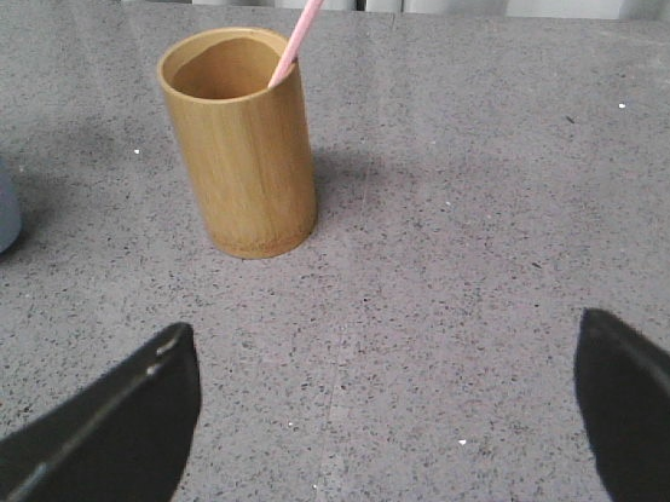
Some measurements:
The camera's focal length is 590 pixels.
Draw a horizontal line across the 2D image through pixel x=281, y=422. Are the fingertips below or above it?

In the 2D image, the fingertips are above pixel x=281, y=422.

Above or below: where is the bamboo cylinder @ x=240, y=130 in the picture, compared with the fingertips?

The bamboo cylinder @ x=240, y=130 appears above the fingertips in the picture.

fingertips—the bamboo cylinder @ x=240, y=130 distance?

My estimate: 22.9 cm.

